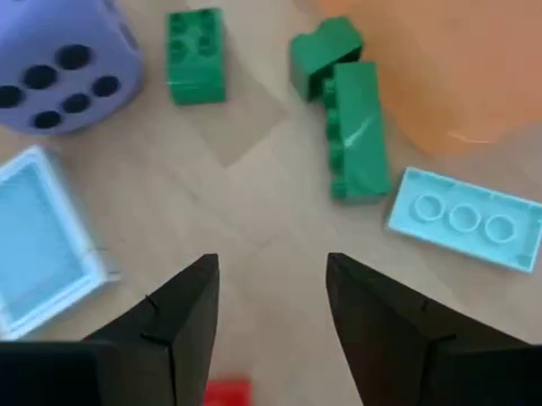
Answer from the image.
In standard pixel coordinates, does the blue block located at (472, 219) have a larger x-coordinate than the small green block located at (353, 128)?
1. no 2. yes
2. yes
Which is horizontally closer to the image's right edge, the small green block located at (353, 128) or the blue block located at (472, 219)?
1. the blue block 2. the small green block
1. the blue block
If the image is covered over from the top downward, is the small green block located at (353, 128) hidden before the blue block located at (472, 219)?
1. no 2. yes
2. yes
